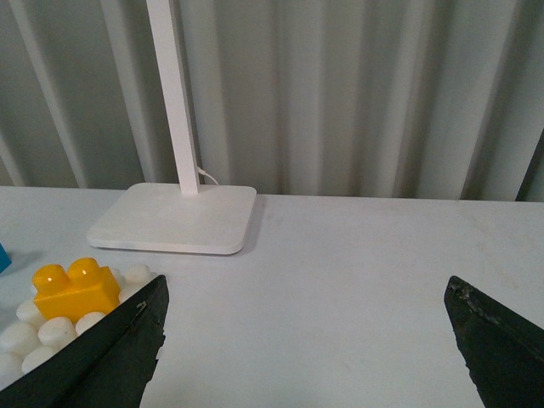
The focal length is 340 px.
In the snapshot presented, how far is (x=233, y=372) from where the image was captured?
287 millimetres

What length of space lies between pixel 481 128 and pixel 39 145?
76.5cm

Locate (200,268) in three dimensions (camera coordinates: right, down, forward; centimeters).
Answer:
(-8.6, 7.1, 40.3)

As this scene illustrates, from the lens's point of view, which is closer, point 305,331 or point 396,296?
point 305,331

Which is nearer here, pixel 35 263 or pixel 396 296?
pixel 396 296

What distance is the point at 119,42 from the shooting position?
1.651 ft

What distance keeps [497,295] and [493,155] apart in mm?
284

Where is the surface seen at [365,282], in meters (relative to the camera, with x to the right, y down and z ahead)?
(0.104, 0.083, 0.377)

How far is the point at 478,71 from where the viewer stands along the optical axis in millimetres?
462

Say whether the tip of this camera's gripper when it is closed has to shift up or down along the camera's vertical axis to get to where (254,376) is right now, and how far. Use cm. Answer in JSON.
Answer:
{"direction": "down", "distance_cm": 11.9}

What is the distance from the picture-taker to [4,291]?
1.246ft

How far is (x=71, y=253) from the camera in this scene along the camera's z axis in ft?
1.43

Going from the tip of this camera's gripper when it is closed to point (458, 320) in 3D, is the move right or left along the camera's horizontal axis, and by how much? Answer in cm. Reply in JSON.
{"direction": "right", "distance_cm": 4.4}

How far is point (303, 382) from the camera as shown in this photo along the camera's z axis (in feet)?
0.91

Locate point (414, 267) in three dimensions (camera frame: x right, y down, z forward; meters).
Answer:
(0.168, 0.070, 0.398)

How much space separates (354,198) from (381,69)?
0.20 m

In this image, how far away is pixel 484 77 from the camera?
46.2cm

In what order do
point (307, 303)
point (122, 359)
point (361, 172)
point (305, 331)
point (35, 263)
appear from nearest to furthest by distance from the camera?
point (122, 359) → point (305, 331) → point (307, 303) → point (35, 263) → point (361, 172)

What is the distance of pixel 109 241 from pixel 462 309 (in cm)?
42.9

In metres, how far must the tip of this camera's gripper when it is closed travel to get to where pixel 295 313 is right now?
0.26

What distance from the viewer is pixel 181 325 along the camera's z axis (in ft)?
1.09

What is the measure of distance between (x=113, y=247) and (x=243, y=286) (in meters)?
0.18

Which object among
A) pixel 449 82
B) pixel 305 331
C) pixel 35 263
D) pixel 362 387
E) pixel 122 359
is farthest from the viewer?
pixel 449 82

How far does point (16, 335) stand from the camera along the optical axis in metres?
0.29

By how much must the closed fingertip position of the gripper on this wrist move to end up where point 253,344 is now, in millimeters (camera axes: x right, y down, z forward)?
(-25, 103, 211)

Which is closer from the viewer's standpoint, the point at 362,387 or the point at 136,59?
the point at 362,387

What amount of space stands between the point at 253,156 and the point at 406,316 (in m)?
0.37
